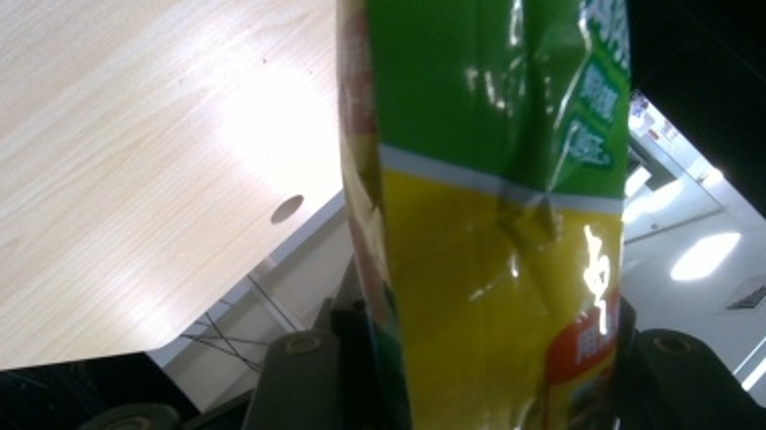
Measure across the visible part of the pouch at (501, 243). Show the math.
Physical size ≈ 3.9 cm
Endpoints: (355, 243), (621, 243)
Size in pixels = 621 − 355 = 266 px
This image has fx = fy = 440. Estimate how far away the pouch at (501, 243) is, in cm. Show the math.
Depth = focal length × physical size ÷ size in pixels = 440 × 3.9 ÷ 266 = 6.5 cm
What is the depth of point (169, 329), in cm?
61.2
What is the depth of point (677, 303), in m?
2.776
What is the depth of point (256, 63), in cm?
32.1
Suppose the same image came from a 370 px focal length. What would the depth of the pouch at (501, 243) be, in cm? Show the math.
Depth = focal length × physical size ÷ size in pixels = 370 × 3.9 ÷ 266 = 5.4 cm
